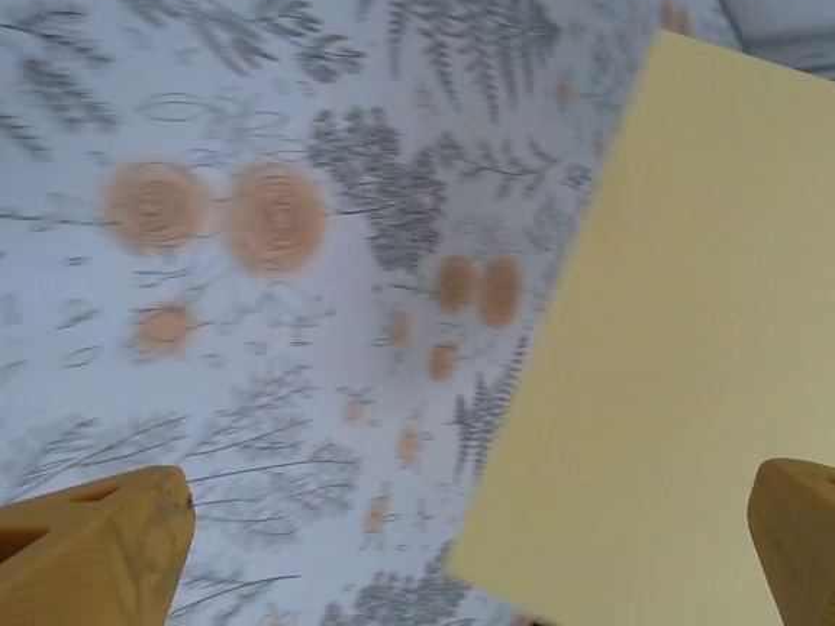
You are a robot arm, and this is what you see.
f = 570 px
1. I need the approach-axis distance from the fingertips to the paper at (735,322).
80 millimeters.
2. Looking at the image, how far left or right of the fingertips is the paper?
81 millimeters to the right.
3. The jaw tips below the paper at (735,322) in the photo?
Yes.
